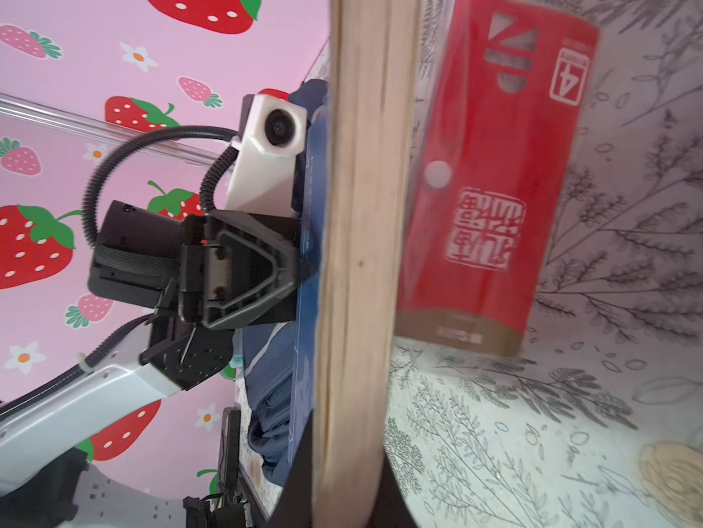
- How much distance lies between the surface at (269, 123) and the surface at (188, 233), point to point in centimeters?
- Around 8.2 cm
- From where this photo was taken, how far away is the surface at (2, 92) in centimeters?
- Around 63.1 cm
- Depth check: is the surface at (635, 477) in front of the surface at (269, 123) from the camera's point of view? Return a boolean.
- True
- depth from camera for the surface at (619, 320)
Use centimeters.
- Around 13.8 cm
- Depth estimate for the surface at (517, 31), please. Use centimeters.
- Around 14.0 cm
- Tell which is farther away: the surface at (597, 485) or the surface at (188, 233).
- The surface at (188, 233)
- how far apart the surface at (2, 92) and the surface at (597, 485)
Use centimeters.
- Around 112.1 cm
